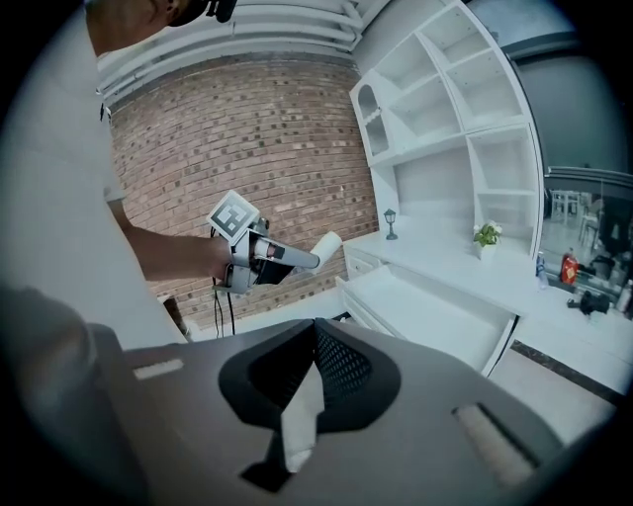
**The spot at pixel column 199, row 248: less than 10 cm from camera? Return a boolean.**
False

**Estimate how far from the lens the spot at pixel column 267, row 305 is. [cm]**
109.3 cm

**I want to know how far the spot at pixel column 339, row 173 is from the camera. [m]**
1.080 m

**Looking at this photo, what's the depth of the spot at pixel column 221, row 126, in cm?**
74.3 cm

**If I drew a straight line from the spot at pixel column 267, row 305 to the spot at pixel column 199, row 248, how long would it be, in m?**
1.011 m

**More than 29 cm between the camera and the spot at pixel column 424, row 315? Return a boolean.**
True

